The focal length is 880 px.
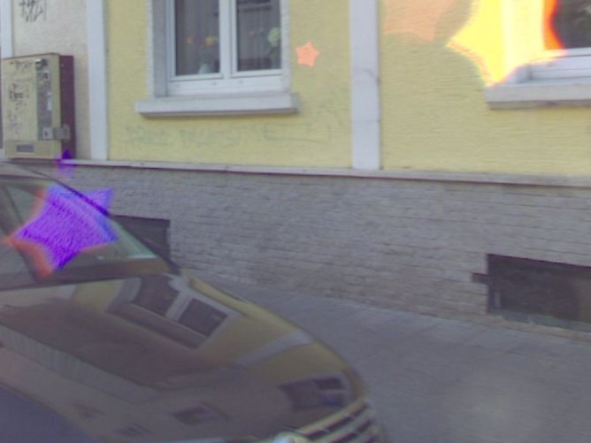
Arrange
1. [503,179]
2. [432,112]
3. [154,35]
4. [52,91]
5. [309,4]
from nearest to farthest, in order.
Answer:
[503,179] → [432,112] → [309,4] → [154,35] → [52,91]

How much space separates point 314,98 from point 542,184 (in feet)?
6.26

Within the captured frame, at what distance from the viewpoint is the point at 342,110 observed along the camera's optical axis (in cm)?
659

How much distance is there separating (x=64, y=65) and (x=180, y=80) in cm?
135

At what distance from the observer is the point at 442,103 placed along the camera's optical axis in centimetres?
610

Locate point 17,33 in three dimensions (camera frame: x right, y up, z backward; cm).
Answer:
(-300, 195, -910)

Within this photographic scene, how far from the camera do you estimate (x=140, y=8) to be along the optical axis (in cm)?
792

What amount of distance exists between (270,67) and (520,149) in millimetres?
2793

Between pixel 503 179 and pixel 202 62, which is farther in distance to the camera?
pixel 202 62

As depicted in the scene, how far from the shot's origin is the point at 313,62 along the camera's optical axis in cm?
672

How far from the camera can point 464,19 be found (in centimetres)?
591

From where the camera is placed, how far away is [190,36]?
8.24m

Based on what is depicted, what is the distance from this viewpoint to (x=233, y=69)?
24.7ft

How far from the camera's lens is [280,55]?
7.38m

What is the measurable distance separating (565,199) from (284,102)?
7.46ft

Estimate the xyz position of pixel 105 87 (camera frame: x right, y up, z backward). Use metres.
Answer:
(-1.82, 1.23, -8.27)

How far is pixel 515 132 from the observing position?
5.81m

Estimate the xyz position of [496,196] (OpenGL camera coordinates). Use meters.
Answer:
(1.23, 0.17, -5.74)

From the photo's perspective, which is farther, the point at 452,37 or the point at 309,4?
the point at 309,4

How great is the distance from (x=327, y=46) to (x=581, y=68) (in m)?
1.80

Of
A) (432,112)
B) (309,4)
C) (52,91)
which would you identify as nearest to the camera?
(432,112)

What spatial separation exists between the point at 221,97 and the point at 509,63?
2.44m

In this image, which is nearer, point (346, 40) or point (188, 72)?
point (346, 40)
